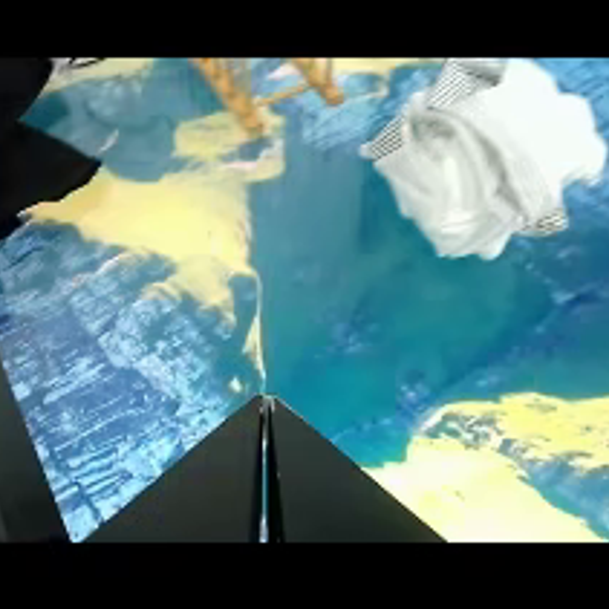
**Question:** Which is farther out, the point at (417, 336) or the point at (564, 512)?
**Answer:** The point at (417, 336)

